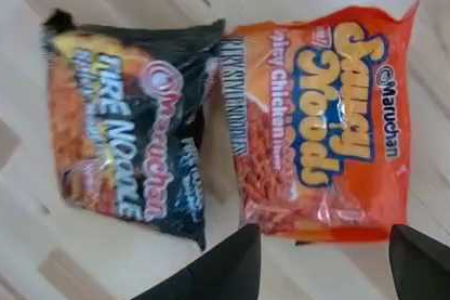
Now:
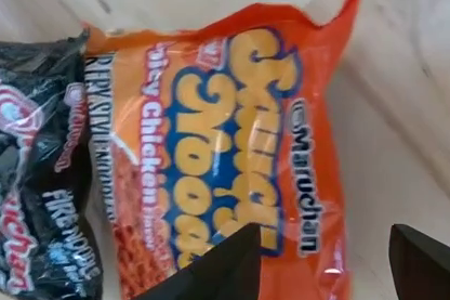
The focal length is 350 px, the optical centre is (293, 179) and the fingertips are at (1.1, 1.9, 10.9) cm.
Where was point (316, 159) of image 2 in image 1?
[397, 101]
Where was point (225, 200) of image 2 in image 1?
[335, 130]
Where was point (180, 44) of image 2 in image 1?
[295, 31]
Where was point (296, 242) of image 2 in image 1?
[383, 152]
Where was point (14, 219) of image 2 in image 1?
[158, 160]
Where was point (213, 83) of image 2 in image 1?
[325, 56]
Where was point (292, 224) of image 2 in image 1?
[380, 142]
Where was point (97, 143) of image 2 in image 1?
[232, 99]
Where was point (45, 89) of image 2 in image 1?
[193, 62]
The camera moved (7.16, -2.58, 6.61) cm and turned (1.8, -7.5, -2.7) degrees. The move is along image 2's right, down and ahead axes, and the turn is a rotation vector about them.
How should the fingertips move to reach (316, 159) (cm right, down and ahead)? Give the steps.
Match in image 1: (397, 101)
Lens distortion: small
Corrected for the turn = (397, 101) rotated by (-1.8, 7.5, 2.7) degrees = (452, 115)
Disparity in x = 452 − 316 = 136 px
Pixels from centre = 452 − 293 = 159 px
Depth = (focal length × move right − pixels from centre × move ahead) ÷ disparity = (350 × 7.16 − 159 × 6.61) ÷ 136 = (2506 − 1050.99) ÷ 136 = 1455.01 ÷ 136 = 10.7 cm
Right of the camera = (x − centre x) × depth ÷ focal length = (316 − 293) × 10.7 ÷ 350 = 0.7 cm
Down from the camera = (y − centre y) × depth ÷ focal length = (159 − 179) × 10.7 ÷ 350 = -0.6 cm
From the fingertips = (right, down, depth) − fingertips = (0.7, -0.6, 10.7) − (1.1, 1.9, 10.9) = (-0.4, -2.5, -0.2) cm
Between the fingers? no
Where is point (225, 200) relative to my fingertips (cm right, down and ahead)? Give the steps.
Match in image 1: (335, 130)
Lens distortion: small
Corrected for the turn = (335, 130) rotated by (-1.8, 7.5, 2.7) degrees = (384, 143)
Disparity in x = 384 − 225 = 159 px
Pixels from centre = 384 − 293 = 91 px
Depth = (focal length × move right − pixels from centre × move ahead) ÷ disparity = (350 × 7.16 − 91 × 6.61) ÷ 159 = (2506 − 601.51) ÷ 159 = 1904.49 ÷ 159 = 12.0 cm
Right of the camera = (x − centre x) × depth ÷ focal length = (225 − 293) × 12.0 ÷ 350 = -2.3 cm
Down from the camera = (y − centre y) × depth ÷ focal length = (200 − 179) × 12.0 ÷ 350 = 0.7 cm
From the fingertips = (right, down, depth) − fingertips = (-2.3, 0.7, 12.0) − (1.1, 1.9, 10.9) = (-3.4, -1.2, 1.1) cm
Between the fingers? maybe
